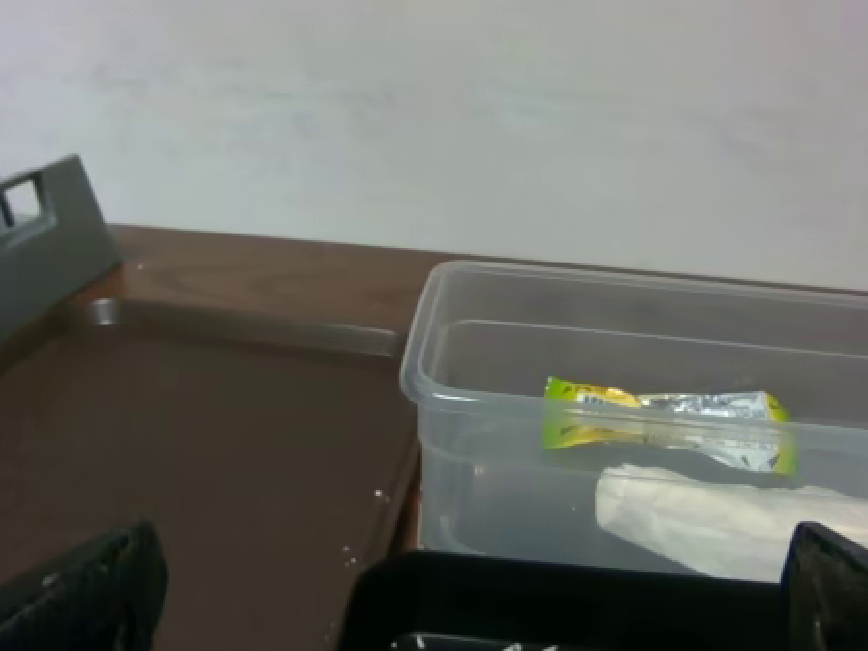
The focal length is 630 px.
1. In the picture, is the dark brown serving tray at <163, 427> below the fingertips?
No.
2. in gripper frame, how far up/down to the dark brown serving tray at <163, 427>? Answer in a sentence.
The up/down move of the end effector in its own frame that lines it up with the dark brown serving tray at <163, 427> is 5.0 inches down.
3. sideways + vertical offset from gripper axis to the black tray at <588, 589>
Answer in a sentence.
The alignment correction needed for the black tray at <588, 589> in the end effector's frame is 1.9 inches right and 5.0 inches down.
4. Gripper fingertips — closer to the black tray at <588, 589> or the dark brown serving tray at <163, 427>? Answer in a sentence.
Of the black tray at <588, 589> and the dark brown serving tray at <163, 427>, the manipulator's fingertips sit nearer to the black tray.
